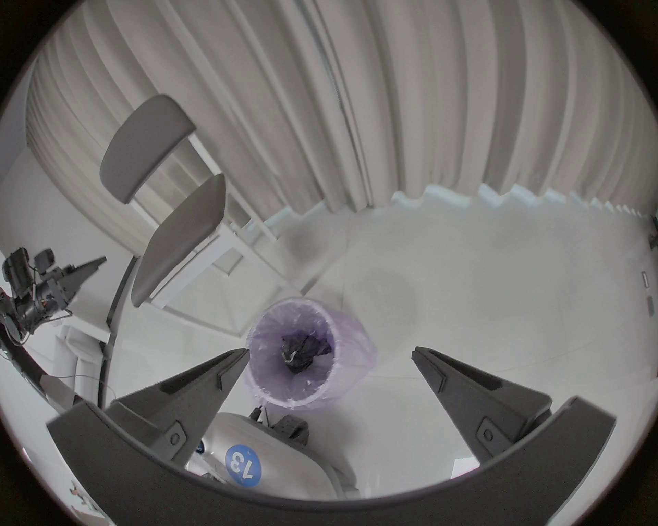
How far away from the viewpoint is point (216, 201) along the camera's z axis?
35.1 cm

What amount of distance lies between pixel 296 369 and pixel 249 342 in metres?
0.13

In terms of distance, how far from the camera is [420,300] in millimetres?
521

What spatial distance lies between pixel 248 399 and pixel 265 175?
982mm

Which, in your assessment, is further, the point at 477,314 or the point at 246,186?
the point at 246,186

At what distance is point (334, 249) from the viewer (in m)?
0.74

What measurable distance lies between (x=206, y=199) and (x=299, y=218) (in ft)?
1.85

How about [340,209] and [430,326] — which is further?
[340,209]

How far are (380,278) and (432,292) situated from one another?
182mm

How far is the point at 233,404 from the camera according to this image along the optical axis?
517 mm

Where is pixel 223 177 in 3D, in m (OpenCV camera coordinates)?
(-0.353, -0.292, 0.509)

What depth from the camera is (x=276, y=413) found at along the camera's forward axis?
1.508ft

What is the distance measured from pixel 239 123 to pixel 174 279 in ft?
1.88

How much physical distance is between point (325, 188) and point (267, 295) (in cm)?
51.5

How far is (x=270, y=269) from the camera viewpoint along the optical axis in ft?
1.66

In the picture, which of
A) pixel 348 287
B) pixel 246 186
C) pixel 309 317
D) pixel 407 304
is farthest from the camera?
pixel 246 186

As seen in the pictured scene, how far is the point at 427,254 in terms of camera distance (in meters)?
0.59

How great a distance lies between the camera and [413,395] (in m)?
0.39

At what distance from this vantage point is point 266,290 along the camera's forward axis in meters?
0.75

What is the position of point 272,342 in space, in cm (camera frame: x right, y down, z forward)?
(-13.9, 19.8, 41.3)

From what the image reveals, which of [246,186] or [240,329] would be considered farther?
[246,186]

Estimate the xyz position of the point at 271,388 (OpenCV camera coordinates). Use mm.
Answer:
(-119, 258, 314)

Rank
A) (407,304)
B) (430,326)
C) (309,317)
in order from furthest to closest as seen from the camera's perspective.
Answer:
(407,304), (430,326), (309,317)
